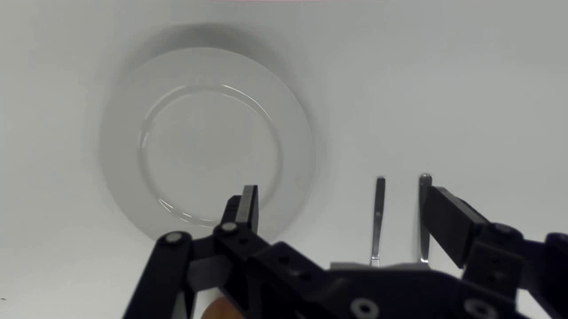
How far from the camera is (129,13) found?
34.6cm

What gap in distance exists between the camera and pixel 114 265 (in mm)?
419

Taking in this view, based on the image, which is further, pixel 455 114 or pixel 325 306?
pixel 455 114

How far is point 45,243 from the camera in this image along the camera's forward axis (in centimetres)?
41.3

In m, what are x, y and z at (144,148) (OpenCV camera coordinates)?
(-0.167, -0.013, 0.376)

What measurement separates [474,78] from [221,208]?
34.3 centimetres

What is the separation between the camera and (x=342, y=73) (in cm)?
35.8

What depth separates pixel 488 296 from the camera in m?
0.073

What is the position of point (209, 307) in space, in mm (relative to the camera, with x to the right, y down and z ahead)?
(-90, 190, 388)

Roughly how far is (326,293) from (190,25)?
350 millimetres

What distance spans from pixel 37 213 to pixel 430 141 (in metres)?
0.515

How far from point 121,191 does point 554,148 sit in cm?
53.4

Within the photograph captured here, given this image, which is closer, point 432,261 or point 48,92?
point 48,92

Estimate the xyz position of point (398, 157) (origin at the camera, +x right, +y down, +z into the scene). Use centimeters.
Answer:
(14.8, -0.3, 38.0)

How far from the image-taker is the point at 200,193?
38.7 cm

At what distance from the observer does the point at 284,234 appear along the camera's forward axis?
1.330ft

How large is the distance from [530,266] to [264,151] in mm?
291

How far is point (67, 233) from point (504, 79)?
1.916 ft

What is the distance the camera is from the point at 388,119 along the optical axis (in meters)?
0.369

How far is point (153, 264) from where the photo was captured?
9.5 centimetres

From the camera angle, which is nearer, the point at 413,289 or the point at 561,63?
the point at 413,289
